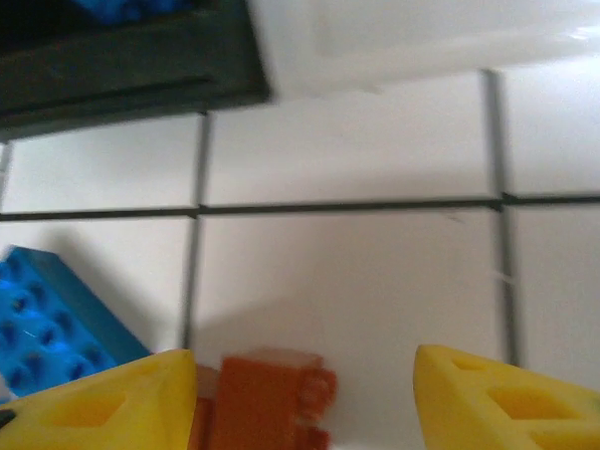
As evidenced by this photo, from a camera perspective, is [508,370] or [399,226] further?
[399,226]

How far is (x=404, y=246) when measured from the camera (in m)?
0.121

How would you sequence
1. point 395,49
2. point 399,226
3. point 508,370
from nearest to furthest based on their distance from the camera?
point 508,370, point 395,49, point 399,226

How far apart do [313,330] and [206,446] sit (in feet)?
0.141

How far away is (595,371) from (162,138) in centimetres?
15.7

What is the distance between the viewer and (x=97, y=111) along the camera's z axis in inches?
4.93

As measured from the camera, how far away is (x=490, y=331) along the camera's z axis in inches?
4.35

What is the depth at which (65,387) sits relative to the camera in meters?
0.071

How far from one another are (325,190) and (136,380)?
8.1cm

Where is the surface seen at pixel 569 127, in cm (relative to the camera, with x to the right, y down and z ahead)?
(7.9, -2.9, 11.7)

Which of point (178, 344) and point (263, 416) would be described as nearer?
point (263, 416)

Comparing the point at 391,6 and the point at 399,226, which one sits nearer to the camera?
the point at 391,6

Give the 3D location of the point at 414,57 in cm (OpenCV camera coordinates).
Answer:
(2.9, -4.2, 10.0)

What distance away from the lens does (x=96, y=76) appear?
4.66 inches

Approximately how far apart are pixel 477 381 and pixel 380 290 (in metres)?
0.050

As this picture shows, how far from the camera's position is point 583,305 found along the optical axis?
0.348ft

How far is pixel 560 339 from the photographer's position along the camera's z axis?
0.106 m

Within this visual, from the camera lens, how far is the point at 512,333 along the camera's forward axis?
0.357 ft

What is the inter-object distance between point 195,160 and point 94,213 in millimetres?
47

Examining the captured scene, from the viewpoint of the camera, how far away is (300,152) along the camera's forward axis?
13.7 cm

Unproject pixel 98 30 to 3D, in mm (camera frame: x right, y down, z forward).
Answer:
(-58, -56, 113)

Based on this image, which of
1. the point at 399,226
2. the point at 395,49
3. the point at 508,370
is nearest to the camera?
the point at 508,370

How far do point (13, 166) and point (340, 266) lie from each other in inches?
6.00
